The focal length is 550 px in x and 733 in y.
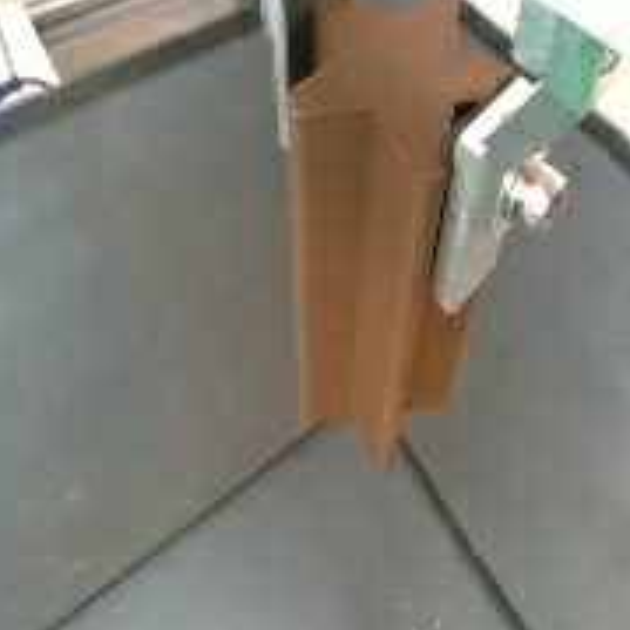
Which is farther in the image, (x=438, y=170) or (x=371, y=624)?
(x=371, y=624)

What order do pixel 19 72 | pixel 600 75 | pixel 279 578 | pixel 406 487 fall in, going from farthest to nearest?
pixel 19 72 → pixel 406 487 → pixel 279 578 → pixel 600 75

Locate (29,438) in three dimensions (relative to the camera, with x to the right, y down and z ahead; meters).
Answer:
(-0.168, 0.055, 0.333)

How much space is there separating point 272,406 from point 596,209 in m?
0.24

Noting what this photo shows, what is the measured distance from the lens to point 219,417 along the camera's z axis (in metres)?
0.38

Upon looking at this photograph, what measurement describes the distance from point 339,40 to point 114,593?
12.91 inches

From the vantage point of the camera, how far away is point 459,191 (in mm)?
107

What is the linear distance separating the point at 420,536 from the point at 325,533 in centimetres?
6.6

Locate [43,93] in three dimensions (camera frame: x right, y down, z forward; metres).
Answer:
(-0.156, -0.096, 0.324)

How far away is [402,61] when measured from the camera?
0.12 metres

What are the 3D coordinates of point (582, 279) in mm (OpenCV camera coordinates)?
(170, -17, 340)

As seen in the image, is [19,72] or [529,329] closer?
[529,329]

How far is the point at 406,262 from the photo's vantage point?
122 mm

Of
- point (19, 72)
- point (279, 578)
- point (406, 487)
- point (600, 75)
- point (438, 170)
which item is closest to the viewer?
point (600, 75)

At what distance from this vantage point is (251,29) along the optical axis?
37.0 cm

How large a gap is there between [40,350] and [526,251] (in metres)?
0.31

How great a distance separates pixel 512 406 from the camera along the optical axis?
1.172ft

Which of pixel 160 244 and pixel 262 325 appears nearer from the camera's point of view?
pixel 160 244

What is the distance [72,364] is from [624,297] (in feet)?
1.10

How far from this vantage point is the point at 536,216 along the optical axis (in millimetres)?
101

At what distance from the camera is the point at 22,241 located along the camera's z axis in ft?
1.06

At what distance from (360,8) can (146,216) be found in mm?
247

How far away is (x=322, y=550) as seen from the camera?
0.38 metres
